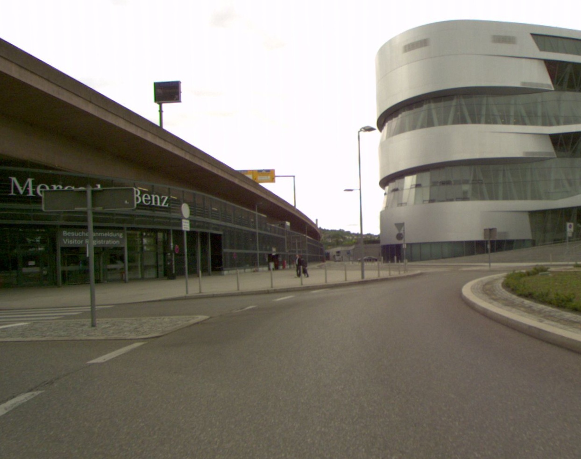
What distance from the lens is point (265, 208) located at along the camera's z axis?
250ft

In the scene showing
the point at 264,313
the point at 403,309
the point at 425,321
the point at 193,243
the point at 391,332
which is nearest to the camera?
the point at 391,332

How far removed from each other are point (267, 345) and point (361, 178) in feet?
55.8

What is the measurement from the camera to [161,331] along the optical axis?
426 inches

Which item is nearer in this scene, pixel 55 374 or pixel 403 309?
pixel 55 374

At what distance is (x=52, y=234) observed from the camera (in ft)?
117

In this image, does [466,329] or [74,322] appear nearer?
[466,329]

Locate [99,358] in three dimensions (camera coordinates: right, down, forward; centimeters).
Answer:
(-320, 232, 853)

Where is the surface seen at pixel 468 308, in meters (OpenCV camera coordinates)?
(4.45, 1.96, 9.79)

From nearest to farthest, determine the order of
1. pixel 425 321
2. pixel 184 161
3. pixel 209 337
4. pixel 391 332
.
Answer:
pixel 391 332 → pixel 425 321 → pixel 209 337 → pixel 184 161

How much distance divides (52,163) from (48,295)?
10.1m

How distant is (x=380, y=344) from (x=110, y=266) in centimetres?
3230

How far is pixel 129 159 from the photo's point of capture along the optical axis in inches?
1587

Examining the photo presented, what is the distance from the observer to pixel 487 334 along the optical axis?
23.2 ft

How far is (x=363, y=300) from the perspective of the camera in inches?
571

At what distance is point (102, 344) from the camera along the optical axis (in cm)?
984

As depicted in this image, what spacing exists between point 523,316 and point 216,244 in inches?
1878

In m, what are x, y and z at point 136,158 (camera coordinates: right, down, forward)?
(-11.89, -5.70, 40.09)

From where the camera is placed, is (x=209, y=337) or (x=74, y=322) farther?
(x=74, y=322)

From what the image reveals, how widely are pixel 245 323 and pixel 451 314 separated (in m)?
5.20

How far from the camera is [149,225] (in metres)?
34.1

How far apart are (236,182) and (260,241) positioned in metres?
7.28

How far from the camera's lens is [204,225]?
3895 cm
